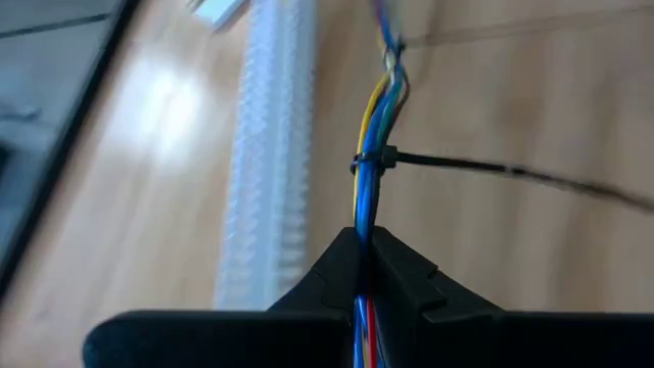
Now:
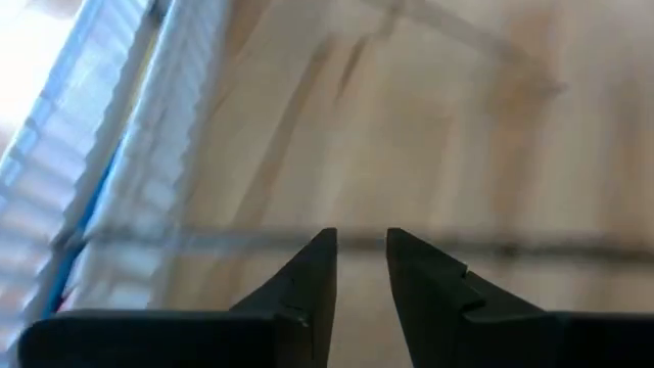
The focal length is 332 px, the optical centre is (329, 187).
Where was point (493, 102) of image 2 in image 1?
[496, 131]
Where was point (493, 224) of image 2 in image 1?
[498, 215]
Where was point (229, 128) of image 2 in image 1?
[331, 177]
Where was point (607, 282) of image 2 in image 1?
[574, 243]
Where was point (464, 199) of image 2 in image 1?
[479, 202]
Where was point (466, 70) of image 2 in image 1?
[476, 110]
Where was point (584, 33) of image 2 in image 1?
[565, 61]
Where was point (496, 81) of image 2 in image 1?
[498, 114]
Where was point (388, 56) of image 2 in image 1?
[422, 110]
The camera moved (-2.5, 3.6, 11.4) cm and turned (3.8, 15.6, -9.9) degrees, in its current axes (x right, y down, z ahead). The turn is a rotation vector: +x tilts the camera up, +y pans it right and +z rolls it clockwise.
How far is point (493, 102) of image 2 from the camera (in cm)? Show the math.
Same point in image 1: (496, 131)
Lens distortion: small
Corrected for the turn = (496, 131) rotated by (-3.8, -15.6, 9.9) degrees = (398, 177)
Disparity in x = 398 - 493 = -95 px
Pixels from centre = 398 - 329 = 69 px
Depth = (focal length · move right - pixels from centre · move ahead) / disparity = (332 · (-2.5) - 69 · 11.4) / (-95) = (-830 - 786.6) / (-95) = -1616.6 / (-95) = 17.0 cm
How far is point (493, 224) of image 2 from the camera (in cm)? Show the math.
Same point in image 1: (498, 215)
Lens distortion: small
Corrected for the turn = (498, 215) rotated by (-3.8, -15.6, 9.9) degrees = (389, 253)
Disparity in x = 389 - 493 = -104 px
Pixels from centre = 389 - 329 = 60 px
Depth = (focal length · move right - pixels from centre · move ahead) / disparity = (332 · (-2.5) - 60 · 11.4) / (-104) = (-830 - 684) / (-104) = -1514 / (-104) = 14.6 cm
